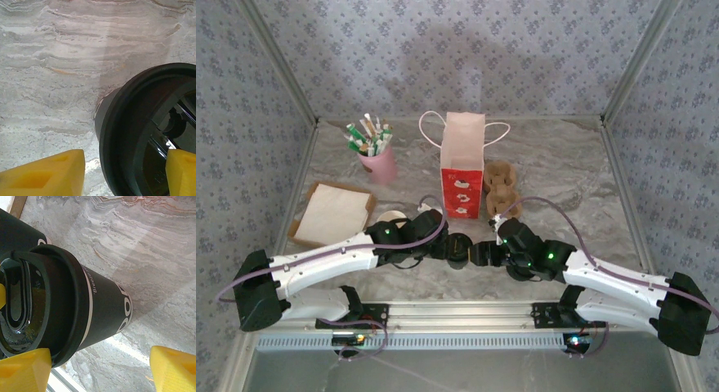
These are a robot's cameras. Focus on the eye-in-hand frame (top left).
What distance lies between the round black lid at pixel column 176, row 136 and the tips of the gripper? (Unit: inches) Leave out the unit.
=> 1.1
